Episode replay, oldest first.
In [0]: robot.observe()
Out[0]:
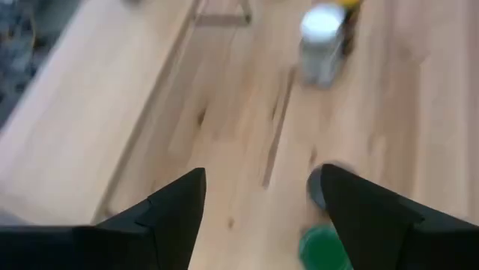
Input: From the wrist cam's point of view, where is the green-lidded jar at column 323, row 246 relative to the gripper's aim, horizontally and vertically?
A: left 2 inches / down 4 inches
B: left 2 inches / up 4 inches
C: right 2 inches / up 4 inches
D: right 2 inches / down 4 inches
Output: D
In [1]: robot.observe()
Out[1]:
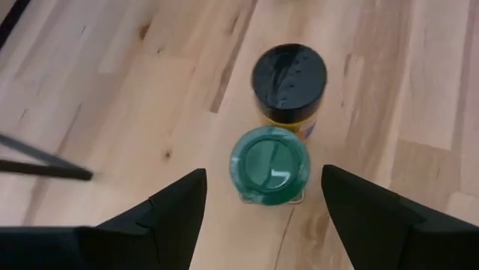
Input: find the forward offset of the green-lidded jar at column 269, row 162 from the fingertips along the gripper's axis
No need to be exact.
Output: 1 inch
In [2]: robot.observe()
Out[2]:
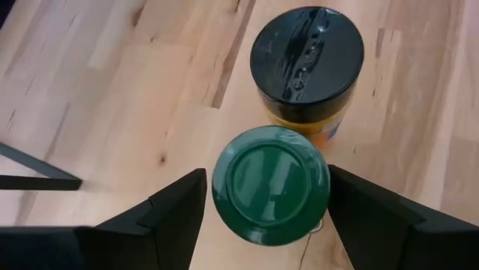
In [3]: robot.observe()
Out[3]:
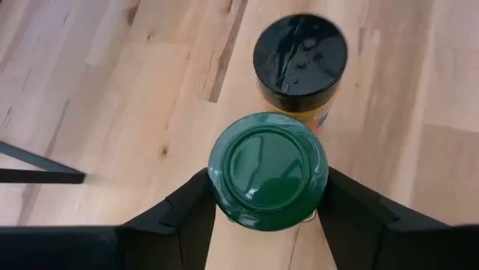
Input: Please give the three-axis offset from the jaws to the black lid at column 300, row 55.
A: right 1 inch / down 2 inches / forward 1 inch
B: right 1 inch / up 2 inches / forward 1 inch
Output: B
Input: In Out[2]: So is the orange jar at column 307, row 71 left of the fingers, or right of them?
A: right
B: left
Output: A
